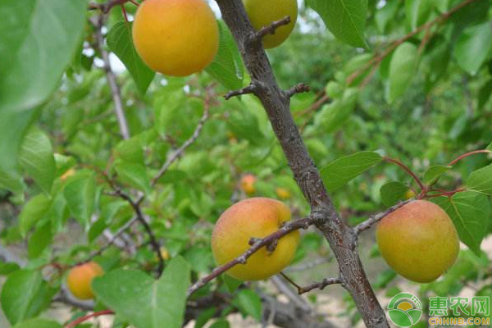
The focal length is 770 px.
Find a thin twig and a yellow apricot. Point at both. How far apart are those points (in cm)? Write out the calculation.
Thin twig: at (253, 249), depth ≈ 38.4 cm
Yellow apricot: at (248, 229), depth ≈ 41.1 cm
Gap across the image ≈ 0.8 cm
Depth gap = 41.1 - 38.4 = 2.7 cm
Straight-line distance = sqrt(gap across the image^2 + depth gap^2) = sqrt(0.8^2 + 2.7^2) = 2.8 cm
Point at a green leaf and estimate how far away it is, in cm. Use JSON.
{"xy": [129, 55], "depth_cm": 44.8}
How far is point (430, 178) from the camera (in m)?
0.456
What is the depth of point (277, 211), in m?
0.424
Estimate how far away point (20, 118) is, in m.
0.292
